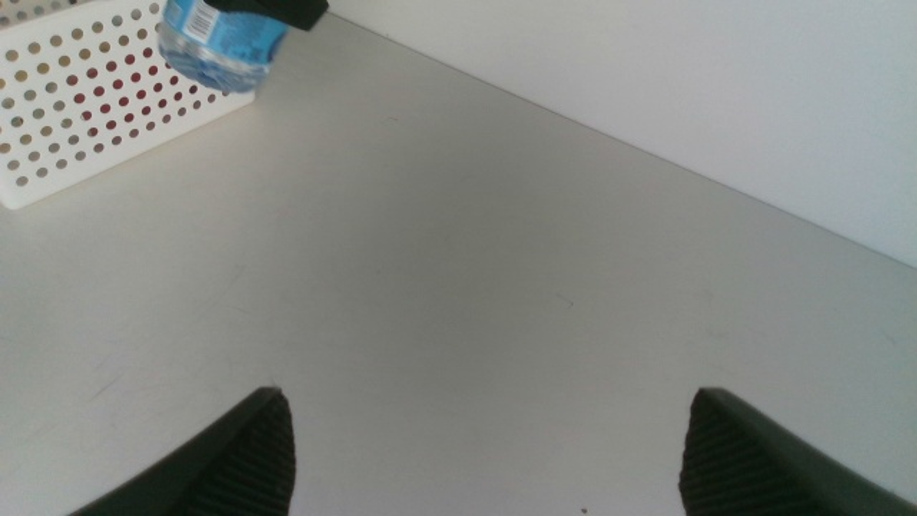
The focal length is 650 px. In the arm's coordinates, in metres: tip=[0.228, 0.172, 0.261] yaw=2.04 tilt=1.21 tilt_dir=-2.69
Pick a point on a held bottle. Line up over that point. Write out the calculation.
Held bottle: at (222, 42)
Where the gripper would land: below the image
Gap right in the image ≈ -0.136 m
Gap up in the image ≈ 0.278 m
Image right, in the arm's axes = (cos(yaw), sin(yaw)) = (cos(2.04), sin(2.04)) = (-0.452, 0.892)
Image up, in the arm's axes = (-sin(yaw), cos(yaw)) = (-0.892, -0.452)
Move = gap right * image right + gap up * image up = -0.136 * (-0.452, 0.892) + 0.278 * (-0.892, -0.452) = (-0.187, -0.247) m
Target = tip + move = (0.228, 0.172) + (-0.187, -0.247) = (0.041, -0.075) m
Distance to move = sqrt((-0.187)^2 + (-0.247)^2) = 0.310 m
Already lined up (within 0.02 m)? 0.310 >= 0.02, so no
